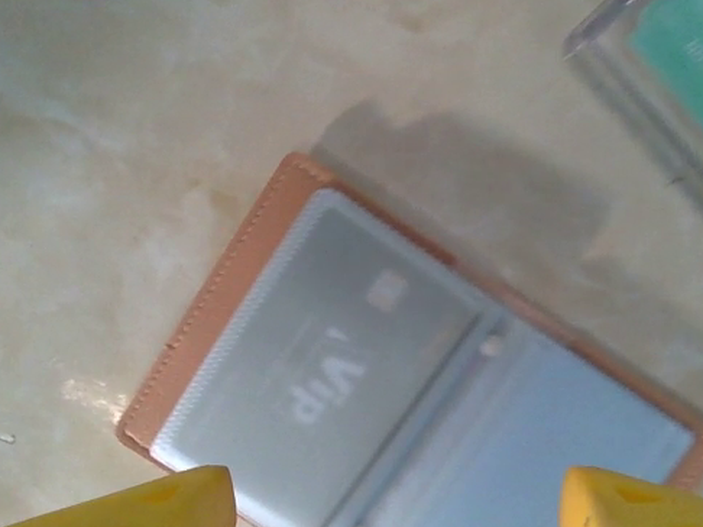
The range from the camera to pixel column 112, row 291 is 179mm.
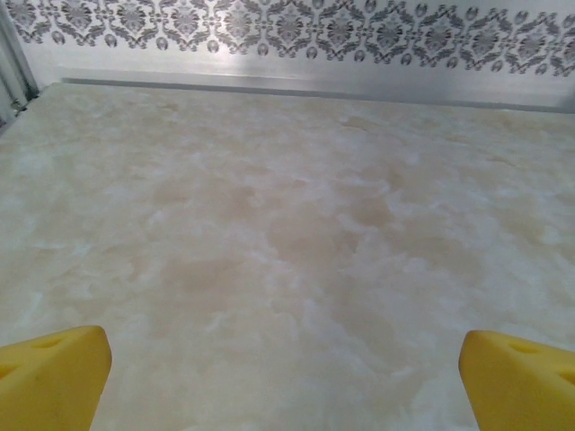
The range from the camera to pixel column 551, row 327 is 238mm.
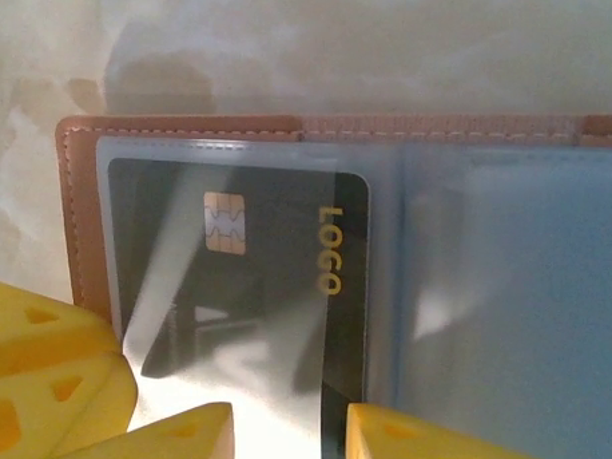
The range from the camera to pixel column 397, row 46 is 87mm.
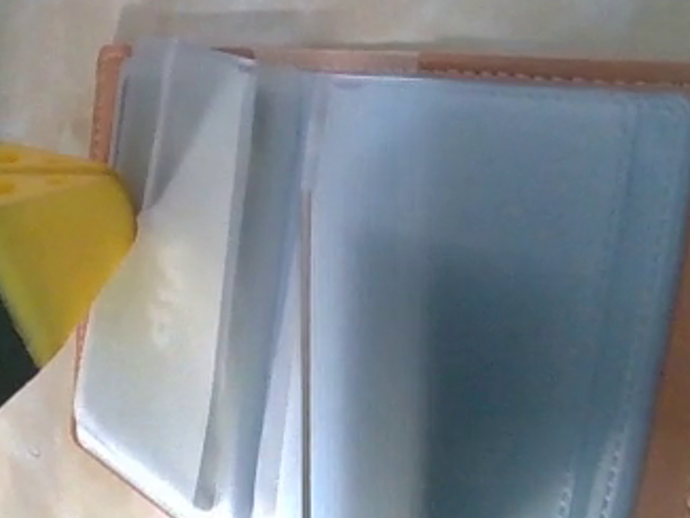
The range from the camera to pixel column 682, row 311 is 112mm.
